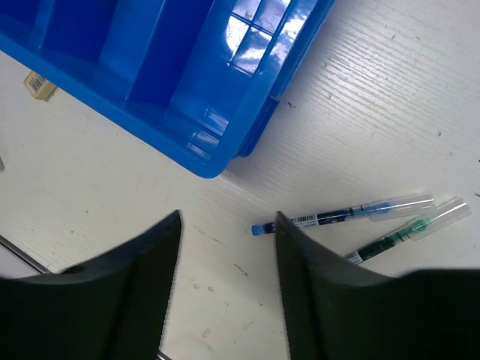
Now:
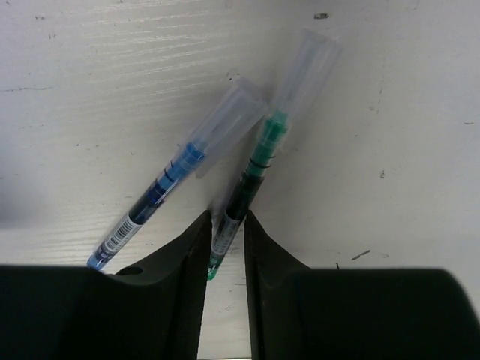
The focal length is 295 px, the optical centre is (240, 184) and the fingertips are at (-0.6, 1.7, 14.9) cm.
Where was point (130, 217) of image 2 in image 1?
[317, 216]
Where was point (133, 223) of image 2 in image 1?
[316, 219]
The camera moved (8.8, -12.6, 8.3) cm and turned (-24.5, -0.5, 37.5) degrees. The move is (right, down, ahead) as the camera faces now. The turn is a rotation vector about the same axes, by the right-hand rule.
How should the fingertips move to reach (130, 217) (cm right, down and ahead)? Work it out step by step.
In image 1: (317, 216)
Lens distortion: small
Corrected for the turn = (317, 216) rotated by (24.5, 0.5, -37.5) degrees = (287, 35)
Shift in y = 35 - 217 = -182 px
Pixels from centre = 35 - 184 = -149 px
Depth = (focal length * move down - pixels from centre * move ahead) / shift = (295 * (-12.6) - (-149) * 8.3) / (-182) = (-3717 - (-1236.7)) / (-182) = -2480.3 / (-182) = 13.6 cm
Right of the camera = (x - centre x) * depth / focal length = (130 - 240) * 13.6 / 295 = -5.1 cm
Down from the camera = (y - centre y) * depth / focal length = (217 - 184) * 13.6 / 295 = 1.5 cm
From the fingertips = (right, down, depth) - fingertips = (-5.1, 1.5, 13.6) - (-0.6, 1.7, 14.9) = (-4.5, -0.2, -1.3) cm
Between the fingers? maybe
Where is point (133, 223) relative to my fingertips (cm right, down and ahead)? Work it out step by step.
In image 1: (316, 219)
Lens distortion: small
Corrected for the turn = (316, 219) rotated by (24.5, 0.5, -37.5) degrees = (288, 38)
Shift in y = 38 - 223 = -185 px
Pixels from centre = 38 - 184 = -146 px
Depth = (focal length * move down - pixels from centre * move ahead) / shift = (295 * (-12.6) - (-146) * 8.3) / (-185) = (-3717 - (-1211.8)) / (-185) = -2505.2 / (-185) = 13.5 cm
Right of the camera = (x - centre x) * depth / focal length = (133 - 240) * 13.5 / 295 = -4.9 cm
Down from the camera = (y - centre y) * depth / focal length = (223 - 184) * 13.5 / 295 = 1.8 cm
From the fingertips = (right, down, depth) - fingertips = (-4.9, 1.8, 13.5) - (-0.6, 1.7, 14.9) = (-4.3, 0.1, -1.4) cm
Between the fingers? maybe
